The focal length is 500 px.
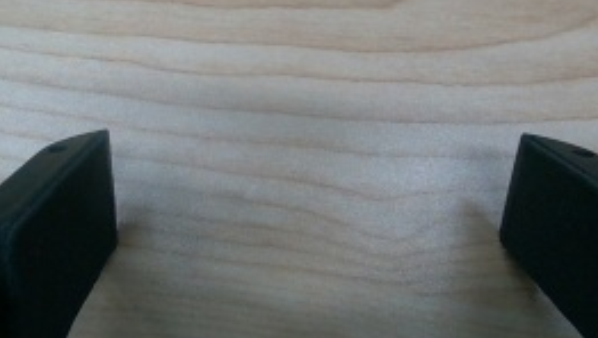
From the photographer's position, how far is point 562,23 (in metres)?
0.16

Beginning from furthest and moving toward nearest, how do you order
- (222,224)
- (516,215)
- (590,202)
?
(222,224) → (516,215) → (590,202)

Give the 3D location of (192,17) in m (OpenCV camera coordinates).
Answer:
(-0.034, -0.049, 0.154)

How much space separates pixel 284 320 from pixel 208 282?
0.02 metres

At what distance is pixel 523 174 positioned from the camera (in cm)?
10.1

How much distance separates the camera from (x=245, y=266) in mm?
132

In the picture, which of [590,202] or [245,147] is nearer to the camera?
[590,202]

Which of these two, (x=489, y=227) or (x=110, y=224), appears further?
(x=489, y=227)

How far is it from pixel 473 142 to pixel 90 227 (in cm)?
10.9

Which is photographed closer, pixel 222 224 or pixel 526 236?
pixel 526 236

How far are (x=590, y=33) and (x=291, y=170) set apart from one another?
0.350 feet

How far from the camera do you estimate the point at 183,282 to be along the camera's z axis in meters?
0.13

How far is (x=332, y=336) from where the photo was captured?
129 mm

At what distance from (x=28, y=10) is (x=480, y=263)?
0.511 ft

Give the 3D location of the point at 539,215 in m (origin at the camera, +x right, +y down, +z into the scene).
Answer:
(0.044, 0.009, 0.096)

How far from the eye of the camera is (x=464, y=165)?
14.6cm

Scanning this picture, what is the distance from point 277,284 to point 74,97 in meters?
0.08

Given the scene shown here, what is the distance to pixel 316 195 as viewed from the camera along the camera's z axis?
140 millimetres

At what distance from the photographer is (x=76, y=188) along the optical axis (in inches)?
3.19

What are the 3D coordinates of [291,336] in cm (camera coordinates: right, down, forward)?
(-0.2, 4.2, 12.8)

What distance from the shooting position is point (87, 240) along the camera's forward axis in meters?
0.09

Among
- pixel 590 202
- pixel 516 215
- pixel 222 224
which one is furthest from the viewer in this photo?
pixel 222 224

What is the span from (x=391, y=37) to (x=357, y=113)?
29mm
